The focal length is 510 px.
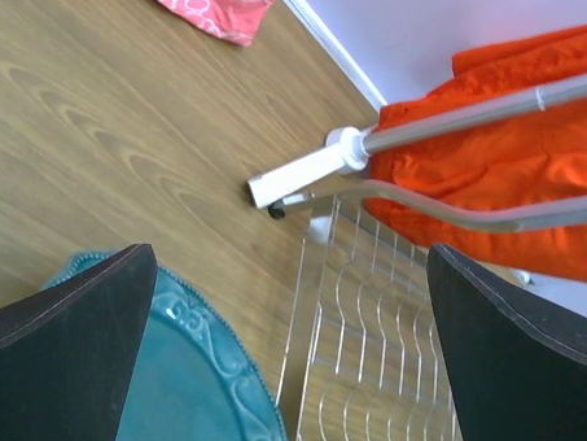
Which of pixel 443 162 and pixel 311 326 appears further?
pixel 443 162

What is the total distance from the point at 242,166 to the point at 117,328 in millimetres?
421

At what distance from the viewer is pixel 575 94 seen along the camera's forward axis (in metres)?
0.454

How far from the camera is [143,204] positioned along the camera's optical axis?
447mm

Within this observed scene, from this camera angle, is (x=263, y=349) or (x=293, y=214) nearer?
(x=263, y=349)

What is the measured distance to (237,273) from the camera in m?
0.510

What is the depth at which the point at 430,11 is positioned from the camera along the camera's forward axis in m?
0.618

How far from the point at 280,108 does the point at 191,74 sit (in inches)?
4.91

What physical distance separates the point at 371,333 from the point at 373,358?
0.030 m

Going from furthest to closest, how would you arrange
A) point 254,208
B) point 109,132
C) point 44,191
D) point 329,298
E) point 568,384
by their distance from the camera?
point 329,298, point 254,208, point 109,132, point 44,191, point 568,384

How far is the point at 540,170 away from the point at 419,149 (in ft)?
0.472

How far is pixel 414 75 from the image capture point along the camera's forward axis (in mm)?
712

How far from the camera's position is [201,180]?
496mm

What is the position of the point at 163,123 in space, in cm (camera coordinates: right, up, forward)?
(-12.1, 9.1, 47.5)

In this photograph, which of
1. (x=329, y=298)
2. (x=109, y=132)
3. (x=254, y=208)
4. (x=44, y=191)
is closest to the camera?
(x=44, y=191)

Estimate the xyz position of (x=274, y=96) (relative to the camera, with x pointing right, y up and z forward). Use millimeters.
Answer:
(-23, 145, 587)

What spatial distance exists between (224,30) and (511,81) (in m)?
0.319

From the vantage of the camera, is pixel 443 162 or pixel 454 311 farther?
pixel 443 162

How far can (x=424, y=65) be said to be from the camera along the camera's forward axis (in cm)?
69.2

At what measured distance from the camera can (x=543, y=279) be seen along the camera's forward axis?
3.483 feet

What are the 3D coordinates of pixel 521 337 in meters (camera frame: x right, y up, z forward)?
(0.038, -0.019, 0.084)

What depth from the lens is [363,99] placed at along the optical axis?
0.723 metres

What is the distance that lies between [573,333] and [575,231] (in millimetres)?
458
